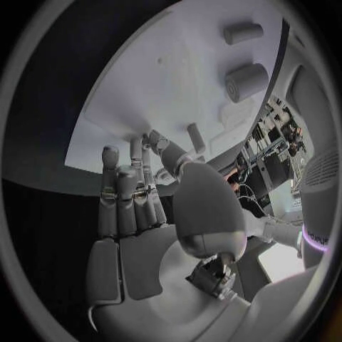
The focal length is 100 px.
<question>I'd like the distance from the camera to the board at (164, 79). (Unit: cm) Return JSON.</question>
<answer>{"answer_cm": 8.0}</answer>
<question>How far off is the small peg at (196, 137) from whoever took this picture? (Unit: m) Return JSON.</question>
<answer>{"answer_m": 0.134}</answer>
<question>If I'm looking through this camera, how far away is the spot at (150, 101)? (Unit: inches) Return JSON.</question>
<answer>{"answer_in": 3.6}</answer>
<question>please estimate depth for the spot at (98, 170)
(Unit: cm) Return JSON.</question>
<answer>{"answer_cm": 16.5}</answer>
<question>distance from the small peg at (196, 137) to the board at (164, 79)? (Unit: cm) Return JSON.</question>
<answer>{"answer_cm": 7.8}</answer>
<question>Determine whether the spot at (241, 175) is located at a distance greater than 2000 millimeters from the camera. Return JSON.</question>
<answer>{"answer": false}</answer>
